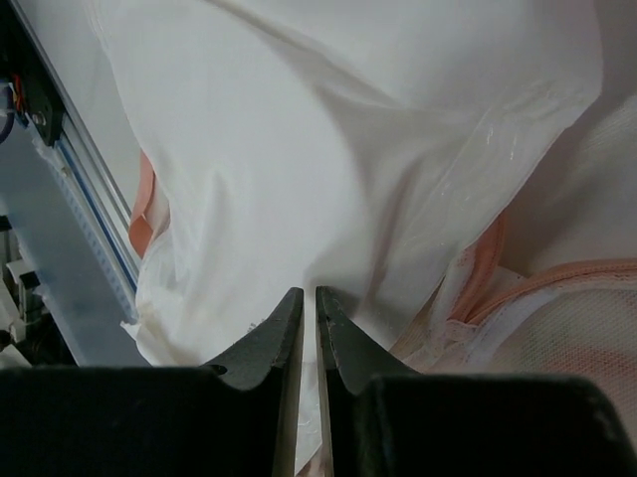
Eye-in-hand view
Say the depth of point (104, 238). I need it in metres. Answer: Its depth is about 0.382 metres.
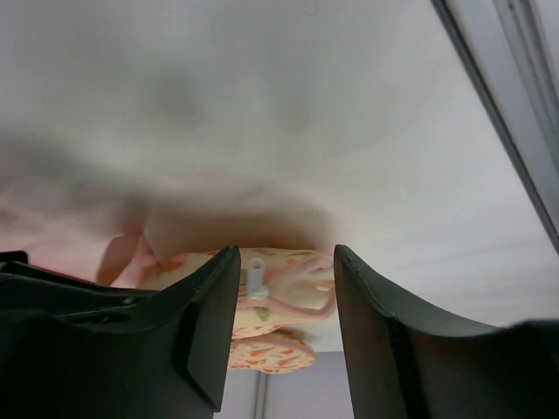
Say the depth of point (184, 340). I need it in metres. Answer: Its depth is about 0.073 metres.
